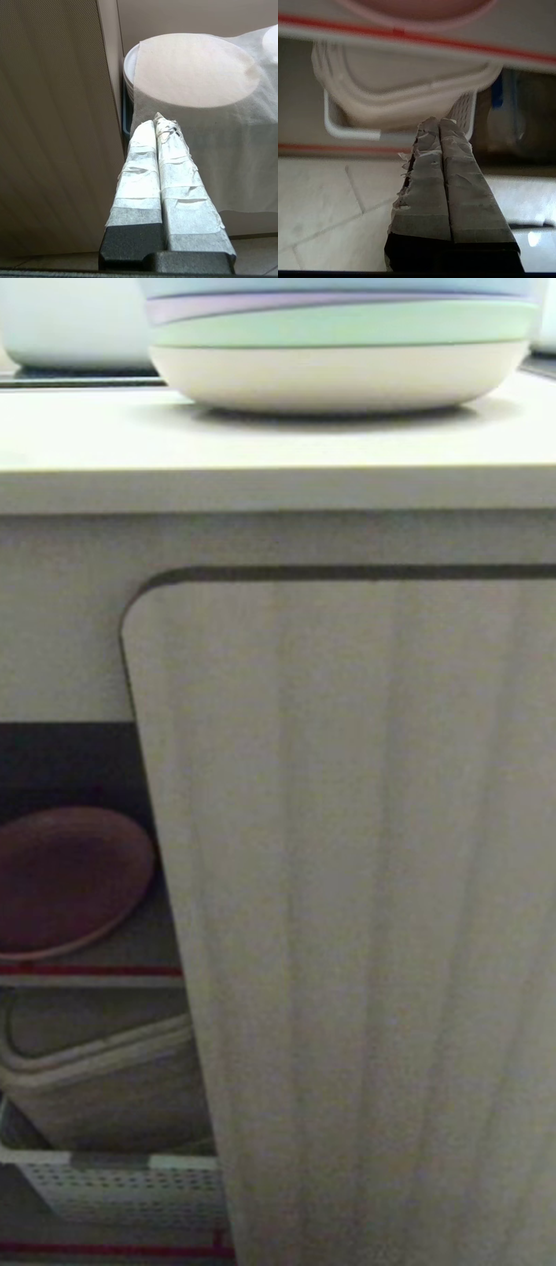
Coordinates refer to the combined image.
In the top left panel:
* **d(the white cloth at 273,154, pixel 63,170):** 0.356 m
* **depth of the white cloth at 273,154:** 0.420 m
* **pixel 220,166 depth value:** 0.433 m
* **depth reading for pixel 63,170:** 0.412 m
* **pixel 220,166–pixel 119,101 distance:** 0.213 m
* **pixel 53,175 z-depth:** 0.422 m
